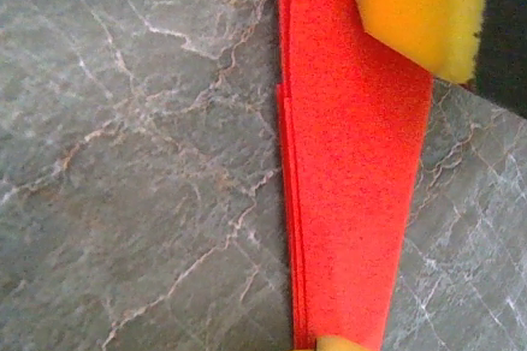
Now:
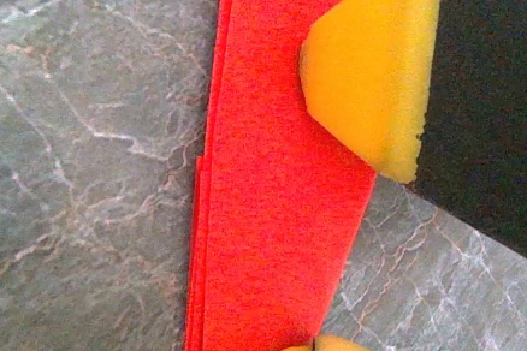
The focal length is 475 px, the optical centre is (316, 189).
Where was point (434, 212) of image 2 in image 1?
[471, 132]
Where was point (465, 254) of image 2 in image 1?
[500, 177]
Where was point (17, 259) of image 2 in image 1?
[86, 140]
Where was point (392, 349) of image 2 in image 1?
[433, 262]
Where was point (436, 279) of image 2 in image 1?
[473, 199]
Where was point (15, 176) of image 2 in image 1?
[81, 62]
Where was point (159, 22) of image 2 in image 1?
out of view
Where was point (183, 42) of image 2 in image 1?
out of view
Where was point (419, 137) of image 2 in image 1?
moved
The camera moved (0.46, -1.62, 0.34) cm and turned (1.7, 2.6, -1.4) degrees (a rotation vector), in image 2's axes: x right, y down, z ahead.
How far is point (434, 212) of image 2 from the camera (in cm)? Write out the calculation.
In image 1: (471, 132)
Lens distortion: small
Without the rotation = (471, 132) rotated by (-1.7, -2.6, 1.4) degrees = (448, 150)
Shift in y = 150 - 212 = -62 px
Pixels from centre = 150 - 189 = -39 px
Depth = (focal length · move down - pixels from centre · move ahead) / shift = (475 · (-1.62) - (-39) · 0.34) / (-62) = (-769.5 - (-13.26)) / (-62) = -756.24 / (-62) = 12.2 cm
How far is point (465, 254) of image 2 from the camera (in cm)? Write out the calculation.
In image 1: (500, 177)
Lens distortion: small
Without the rotation = (500, 177) rotated by (-1.7, -2.6, 1.4) degrees = (476, 195)
Shift in y = 195 - 254 = -59 px
Pixels from centre = 195 - 189 = 6 px
Depth = (focal length · move down - pixels from centre · move ahead) / shift = (475 · (-1.62) - 6 · 0.34) / (-59) = (-769.5 - 2.04) / (-59) = -771.54 / (-59) = 13.1 cm
